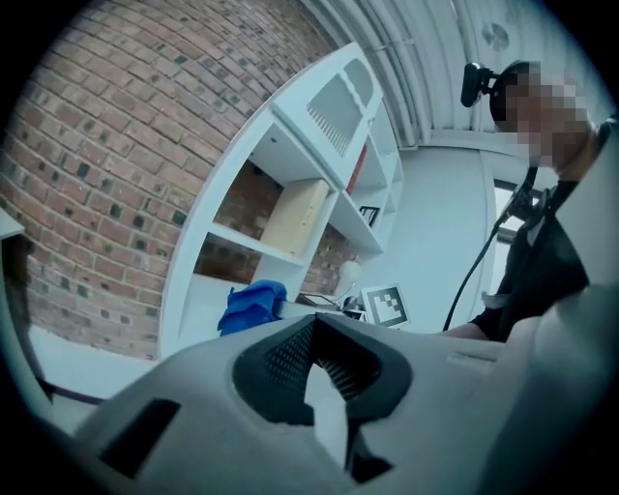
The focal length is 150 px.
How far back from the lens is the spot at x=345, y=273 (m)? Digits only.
0.867
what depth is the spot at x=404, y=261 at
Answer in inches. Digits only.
39.4
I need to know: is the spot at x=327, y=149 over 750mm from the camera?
No.
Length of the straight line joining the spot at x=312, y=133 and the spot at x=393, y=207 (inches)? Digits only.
34.3
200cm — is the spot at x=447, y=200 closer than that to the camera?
Yes.
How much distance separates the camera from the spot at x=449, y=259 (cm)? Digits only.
86.9
